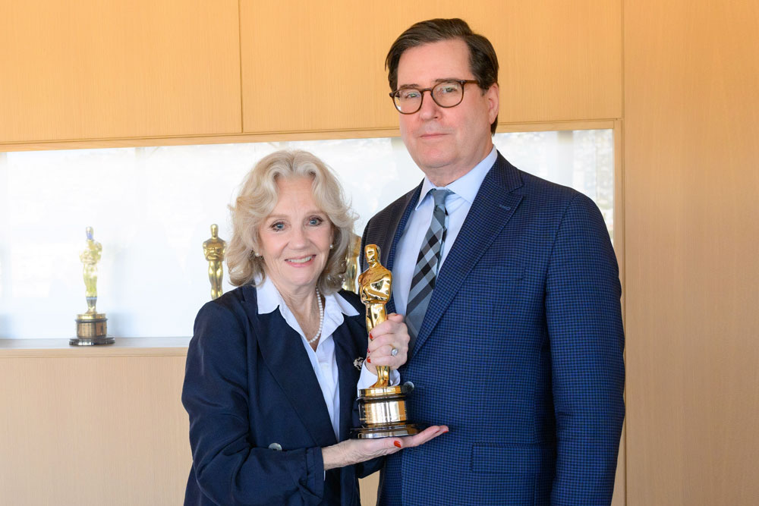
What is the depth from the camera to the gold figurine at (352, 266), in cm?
319.9
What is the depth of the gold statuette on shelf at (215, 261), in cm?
336.1
